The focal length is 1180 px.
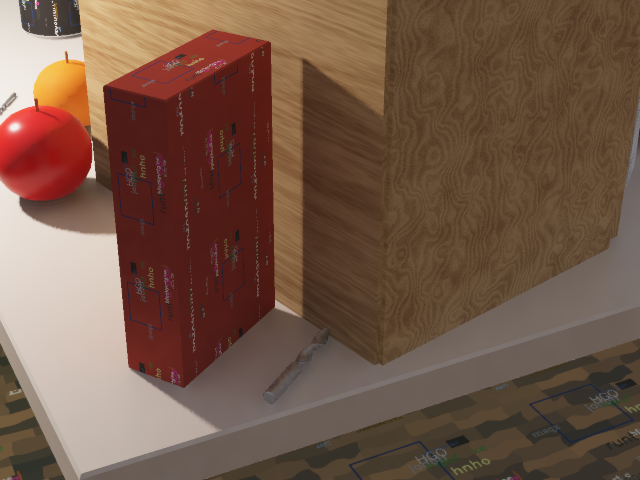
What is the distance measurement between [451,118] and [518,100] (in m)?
0.056

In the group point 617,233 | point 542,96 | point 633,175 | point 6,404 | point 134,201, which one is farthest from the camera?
point 6,404

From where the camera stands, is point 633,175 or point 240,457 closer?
point 240,457

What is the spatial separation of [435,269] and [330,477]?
135.2 centimetres

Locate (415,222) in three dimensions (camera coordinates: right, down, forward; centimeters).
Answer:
(5.3, -1.0, 65.7)

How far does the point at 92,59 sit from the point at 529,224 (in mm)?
331

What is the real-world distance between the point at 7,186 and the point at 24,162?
0.031 metres

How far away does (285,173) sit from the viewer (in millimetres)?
695

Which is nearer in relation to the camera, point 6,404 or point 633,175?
point 633,175

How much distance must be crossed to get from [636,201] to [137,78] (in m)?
0.425

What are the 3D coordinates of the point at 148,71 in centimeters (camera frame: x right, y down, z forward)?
(-8.9, -8.8, 61.3)

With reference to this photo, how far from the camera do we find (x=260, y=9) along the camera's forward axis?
0.662 m

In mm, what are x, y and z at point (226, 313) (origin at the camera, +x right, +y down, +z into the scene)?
(-55, 43, 688)

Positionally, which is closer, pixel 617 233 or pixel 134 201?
pixel 134 201

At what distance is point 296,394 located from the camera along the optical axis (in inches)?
26.12

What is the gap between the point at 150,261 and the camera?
63.5 centimetres

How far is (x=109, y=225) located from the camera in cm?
83.3

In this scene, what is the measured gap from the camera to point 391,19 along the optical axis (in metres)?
0.586

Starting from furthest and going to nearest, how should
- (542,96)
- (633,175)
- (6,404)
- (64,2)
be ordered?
1. (6,404)
2. (64,2)
3. (633,175)
4. (542,96)

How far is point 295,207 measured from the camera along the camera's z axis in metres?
0.699

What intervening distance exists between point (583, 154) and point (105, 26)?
13.09 inches

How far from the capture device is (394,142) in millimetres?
619

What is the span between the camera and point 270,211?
0.704 m
